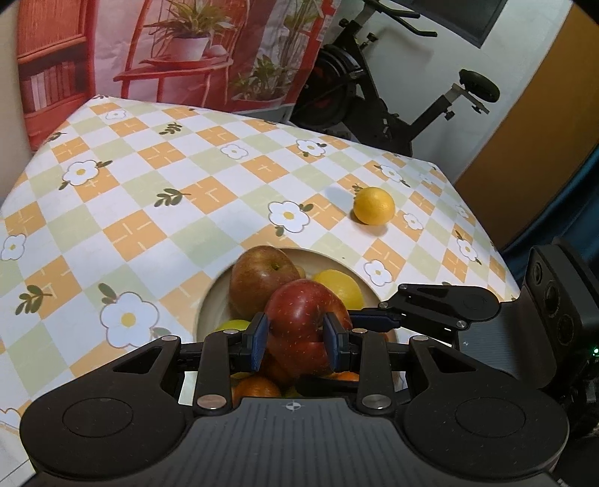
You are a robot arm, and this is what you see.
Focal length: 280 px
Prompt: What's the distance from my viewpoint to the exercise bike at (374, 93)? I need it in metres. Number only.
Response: 1.133

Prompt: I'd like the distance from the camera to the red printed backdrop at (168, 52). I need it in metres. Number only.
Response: 0.605

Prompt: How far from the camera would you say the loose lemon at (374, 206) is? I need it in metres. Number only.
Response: 0.364

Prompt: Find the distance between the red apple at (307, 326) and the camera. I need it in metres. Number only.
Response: 0.153

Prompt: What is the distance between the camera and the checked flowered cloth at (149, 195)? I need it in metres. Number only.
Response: 0.301

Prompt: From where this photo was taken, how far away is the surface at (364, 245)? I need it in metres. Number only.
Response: 0.370

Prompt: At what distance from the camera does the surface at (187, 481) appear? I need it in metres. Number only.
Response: 0.035

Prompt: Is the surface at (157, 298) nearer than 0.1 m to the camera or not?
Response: nope

